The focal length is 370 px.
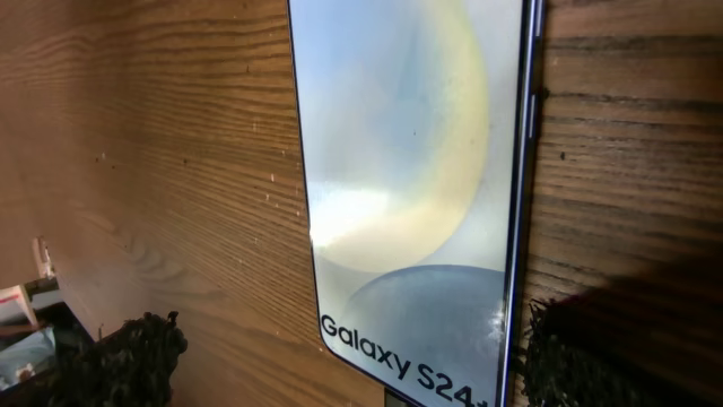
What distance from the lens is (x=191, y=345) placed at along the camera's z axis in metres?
0.280

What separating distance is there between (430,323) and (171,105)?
17.5 centimetres

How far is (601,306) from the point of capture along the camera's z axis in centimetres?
8.6

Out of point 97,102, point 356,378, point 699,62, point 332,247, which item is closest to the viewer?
point 699,62

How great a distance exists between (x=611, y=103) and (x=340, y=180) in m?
0.073

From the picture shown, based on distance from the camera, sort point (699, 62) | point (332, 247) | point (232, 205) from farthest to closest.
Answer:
point (232, 205)
point (332, 247)
point (699, 62)

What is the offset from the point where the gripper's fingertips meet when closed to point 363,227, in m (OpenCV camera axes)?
(0.002, -0.027, 0.022)

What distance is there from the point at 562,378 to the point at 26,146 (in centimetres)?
66.3

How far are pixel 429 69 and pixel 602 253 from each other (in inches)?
2.30

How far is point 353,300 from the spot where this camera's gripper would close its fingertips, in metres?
0.035

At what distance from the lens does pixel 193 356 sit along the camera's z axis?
28.3cm

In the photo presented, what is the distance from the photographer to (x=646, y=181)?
7.5 cm

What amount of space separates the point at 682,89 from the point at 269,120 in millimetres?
125

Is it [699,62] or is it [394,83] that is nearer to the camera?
[699,62]

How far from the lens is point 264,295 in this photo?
186 mm

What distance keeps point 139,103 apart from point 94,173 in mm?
150

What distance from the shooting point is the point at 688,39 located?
2.58 inches

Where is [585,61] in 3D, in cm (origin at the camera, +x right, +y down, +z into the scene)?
(4.8, -2.9, 7.6)

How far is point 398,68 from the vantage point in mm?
94

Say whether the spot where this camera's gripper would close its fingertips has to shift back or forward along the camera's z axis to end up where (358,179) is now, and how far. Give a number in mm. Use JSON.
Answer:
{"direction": "forward", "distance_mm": 18}

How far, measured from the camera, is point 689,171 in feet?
0.230

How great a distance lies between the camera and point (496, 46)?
0.252 feet

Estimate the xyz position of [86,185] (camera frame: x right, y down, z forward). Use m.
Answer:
(-0.265, -0.016, 0.354)

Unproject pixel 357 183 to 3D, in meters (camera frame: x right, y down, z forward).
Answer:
(0.000, -0.006, 0.113)

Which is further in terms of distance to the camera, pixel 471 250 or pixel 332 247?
pixel 332 247

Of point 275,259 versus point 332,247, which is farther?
point 275,259

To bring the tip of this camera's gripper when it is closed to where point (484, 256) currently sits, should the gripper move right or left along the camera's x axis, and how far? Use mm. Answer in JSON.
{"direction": "right", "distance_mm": 32}
